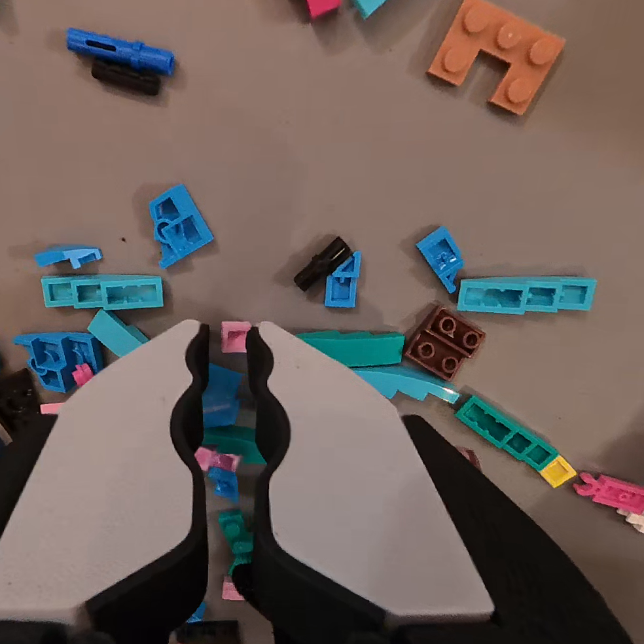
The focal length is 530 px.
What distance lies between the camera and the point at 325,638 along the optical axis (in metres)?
0.069

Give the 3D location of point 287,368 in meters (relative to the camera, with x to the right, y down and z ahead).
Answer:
(-0.008, 0.010, 0.107)

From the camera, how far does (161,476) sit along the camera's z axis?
0.078m

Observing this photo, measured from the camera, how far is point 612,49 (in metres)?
0.135

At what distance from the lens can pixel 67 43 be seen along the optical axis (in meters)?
0.116

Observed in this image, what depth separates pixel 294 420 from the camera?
9.3 centimetres

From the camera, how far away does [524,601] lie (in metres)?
0.068

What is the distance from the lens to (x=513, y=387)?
16.3cm

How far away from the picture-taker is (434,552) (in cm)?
7.2

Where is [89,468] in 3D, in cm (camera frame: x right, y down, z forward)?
(-3.7, 2.3, 7.7)

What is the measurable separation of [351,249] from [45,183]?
0.268 feet

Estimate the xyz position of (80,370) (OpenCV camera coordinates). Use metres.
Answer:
(-0.070, 0.014, 0.141)

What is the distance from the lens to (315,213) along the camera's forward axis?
140 millimetres

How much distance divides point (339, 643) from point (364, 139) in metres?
0.110
